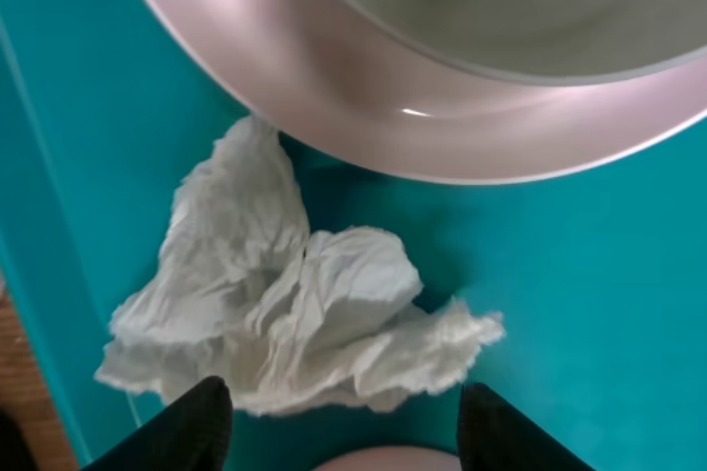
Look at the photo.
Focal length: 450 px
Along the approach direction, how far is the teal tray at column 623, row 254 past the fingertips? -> Roughly 54 millimeters.
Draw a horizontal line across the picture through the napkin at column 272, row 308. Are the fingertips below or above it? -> Below.
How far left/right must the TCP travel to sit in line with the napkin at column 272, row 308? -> Left 20 millimeters.
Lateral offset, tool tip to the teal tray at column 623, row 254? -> Right 88 millimeters.
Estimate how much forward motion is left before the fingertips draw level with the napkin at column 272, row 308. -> Roughly 36 millimeters.
